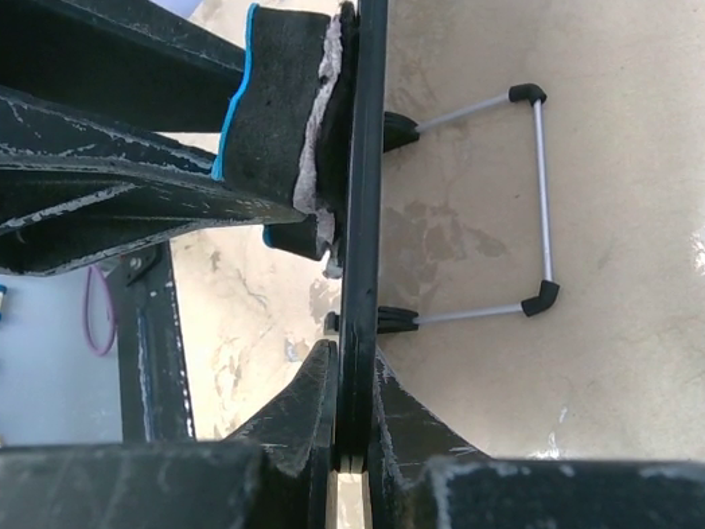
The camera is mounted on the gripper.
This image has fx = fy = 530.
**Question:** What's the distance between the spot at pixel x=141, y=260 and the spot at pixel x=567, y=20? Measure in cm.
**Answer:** 50.3 cm.

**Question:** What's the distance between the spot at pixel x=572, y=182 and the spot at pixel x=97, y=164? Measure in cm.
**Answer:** 29.4 cm.

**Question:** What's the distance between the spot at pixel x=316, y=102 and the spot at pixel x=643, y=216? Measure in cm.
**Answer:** 26.1 cm.

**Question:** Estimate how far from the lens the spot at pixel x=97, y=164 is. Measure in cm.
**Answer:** 9.7 cm.

